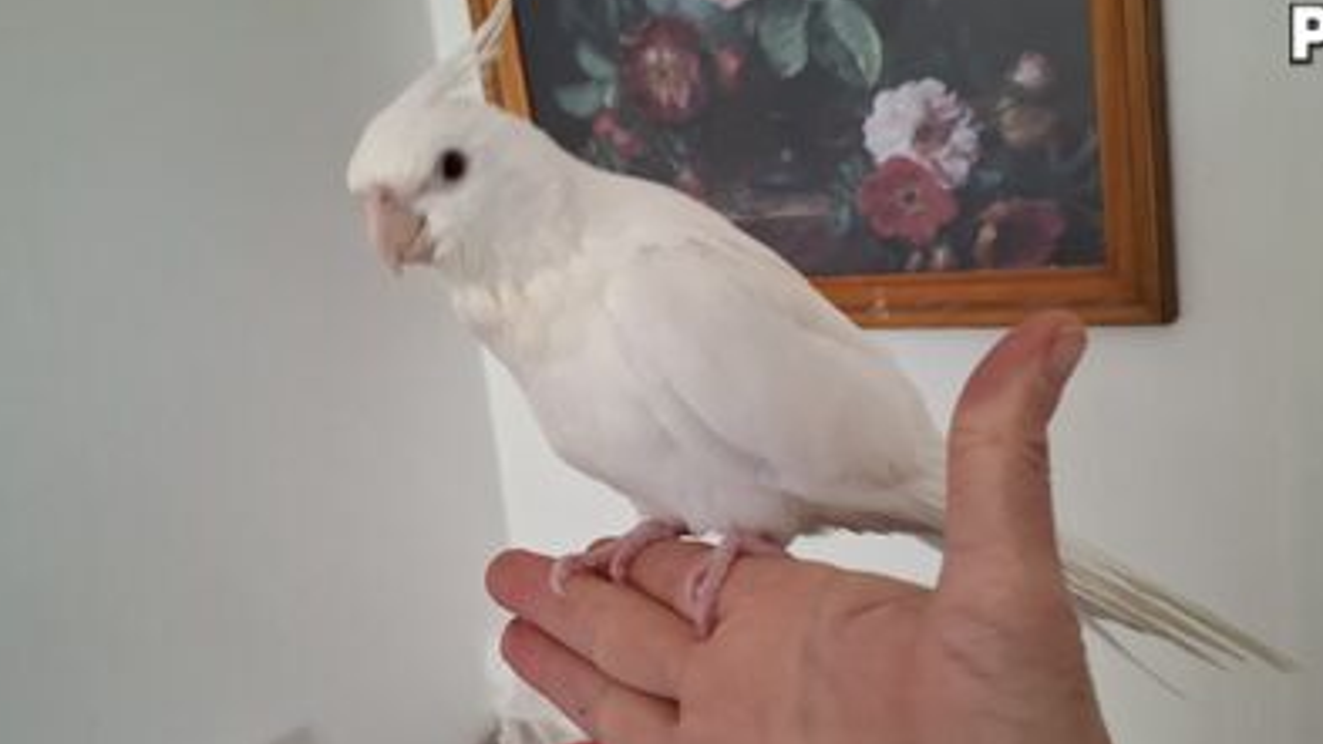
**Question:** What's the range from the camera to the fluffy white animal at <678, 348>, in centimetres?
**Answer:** ~31.0 centimeters

